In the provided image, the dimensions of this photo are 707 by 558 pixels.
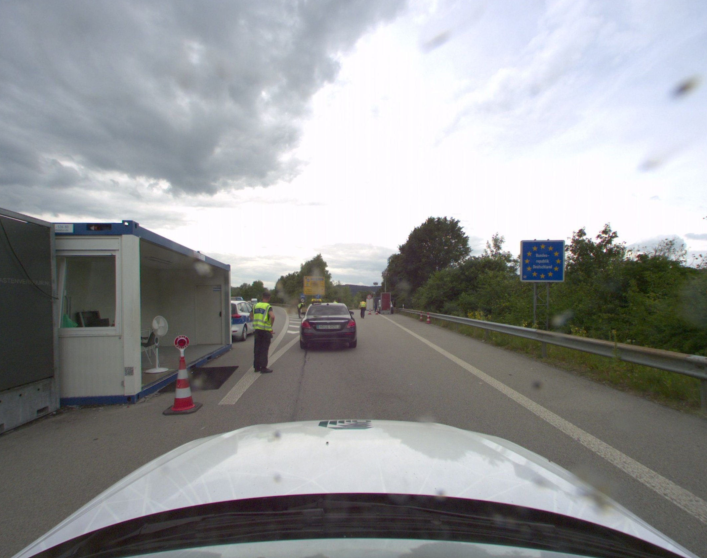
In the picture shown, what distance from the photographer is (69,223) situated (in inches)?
186

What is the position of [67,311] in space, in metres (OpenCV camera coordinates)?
(-4.65, 0.52, 5.01)

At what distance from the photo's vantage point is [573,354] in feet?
26.7

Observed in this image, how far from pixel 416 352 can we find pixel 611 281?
7.25 meters

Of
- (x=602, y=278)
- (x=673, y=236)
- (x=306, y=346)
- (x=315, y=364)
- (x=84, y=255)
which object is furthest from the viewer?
(x=673, y=236)

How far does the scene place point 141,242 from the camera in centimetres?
511

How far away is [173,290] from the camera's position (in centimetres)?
1048

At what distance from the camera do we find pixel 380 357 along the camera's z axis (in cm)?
852

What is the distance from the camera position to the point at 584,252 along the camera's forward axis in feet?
41.2

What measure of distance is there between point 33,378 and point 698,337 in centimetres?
1171

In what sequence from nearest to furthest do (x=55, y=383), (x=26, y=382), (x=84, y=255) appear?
(x=26, y=382), (x=55, y=383), (x=84, y=255)

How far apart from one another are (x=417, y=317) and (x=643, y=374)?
74.2 feet

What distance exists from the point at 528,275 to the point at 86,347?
12.8 m

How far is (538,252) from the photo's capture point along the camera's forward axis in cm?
1199

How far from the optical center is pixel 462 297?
19.8m

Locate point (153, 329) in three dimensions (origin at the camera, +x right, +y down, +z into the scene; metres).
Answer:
(-3.99, 1.01, 6.18)

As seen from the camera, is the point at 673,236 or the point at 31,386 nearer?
the point at 31,386

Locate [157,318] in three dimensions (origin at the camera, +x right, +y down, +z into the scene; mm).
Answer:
(-4023, 813, 6390)

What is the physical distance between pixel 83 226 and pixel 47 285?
3.31ft

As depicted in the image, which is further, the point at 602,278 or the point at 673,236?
the point at 673,236

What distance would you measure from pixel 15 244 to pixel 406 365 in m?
6.96

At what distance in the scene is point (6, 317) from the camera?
3.73 m

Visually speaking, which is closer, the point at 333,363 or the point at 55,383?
the point at 55,383
